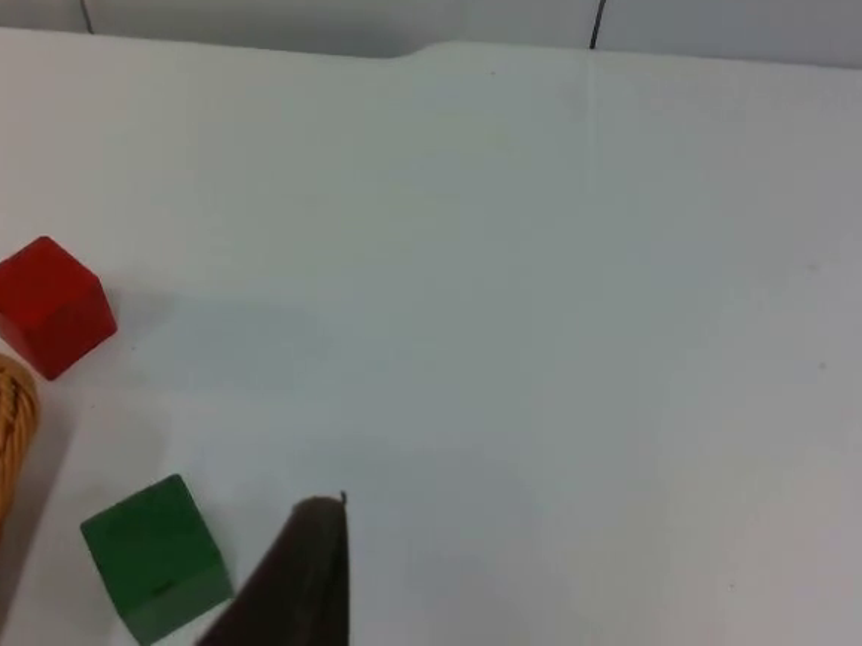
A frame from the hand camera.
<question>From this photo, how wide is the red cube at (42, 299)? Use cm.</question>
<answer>Approximately 6.2 cm.</answer>
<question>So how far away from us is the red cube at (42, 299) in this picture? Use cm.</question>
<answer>Approximately 48.8 cm.</answer>
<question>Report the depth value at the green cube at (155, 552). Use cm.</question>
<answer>40.2 cm, roughly.</answer>
